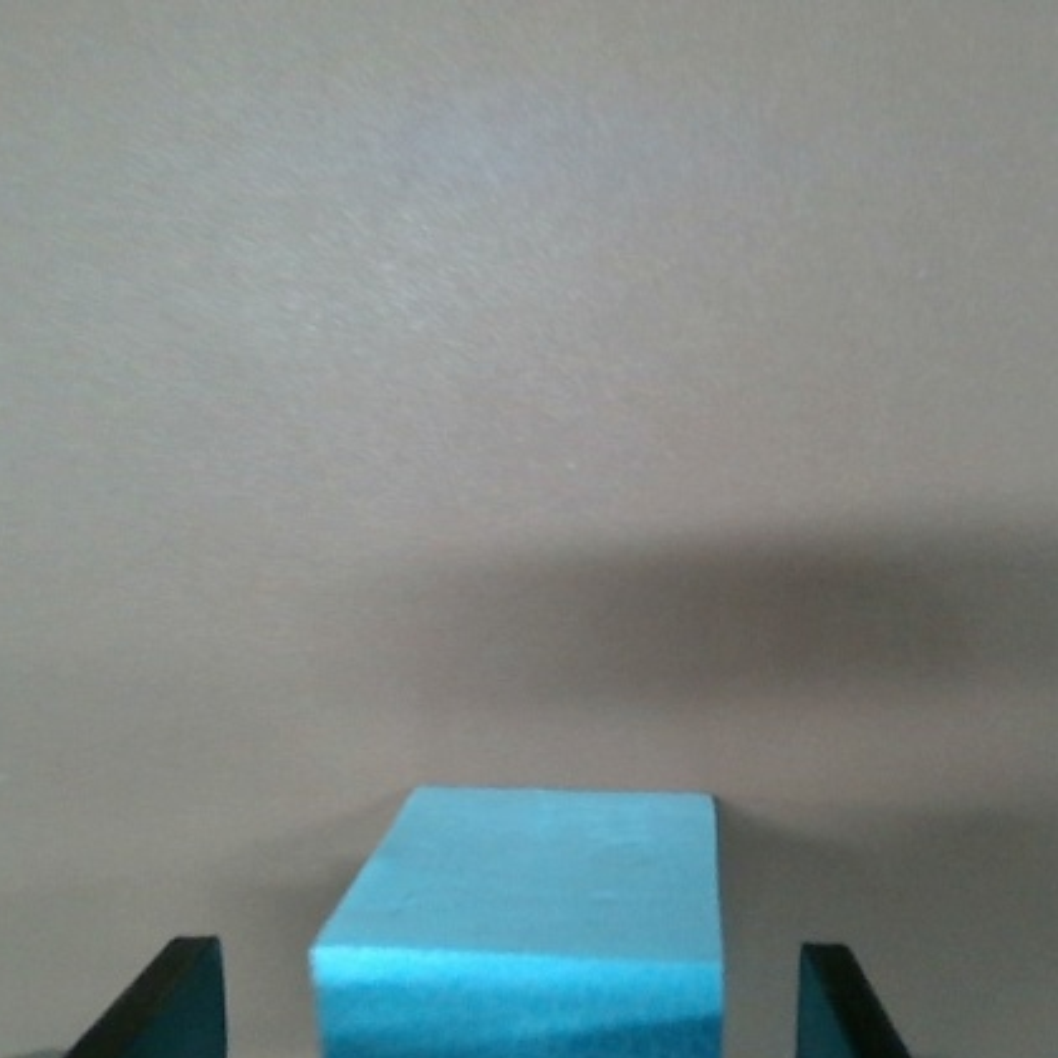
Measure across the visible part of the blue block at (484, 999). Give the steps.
Physical size: about 5.7 cm
Opposite edges: (319, 999), (720, 999)
Size in the image = 720 - 319 = 401 px
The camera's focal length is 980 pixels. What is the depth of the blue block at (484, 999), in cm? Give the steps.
Distance from the camera = focal length * physical size / size in the image = 980 * 5.7 / 401 = 13.9 cm
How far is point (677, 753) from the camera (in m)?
0.193
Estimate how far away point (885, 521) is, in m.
0.182
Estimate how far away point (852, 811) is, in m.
0.193
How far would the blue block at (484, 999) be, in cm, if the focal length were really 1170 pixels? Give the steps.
Distance from the camera = focal length * physical size / size in the image = 1170 * 5.7 / 401 = 16.6 cm
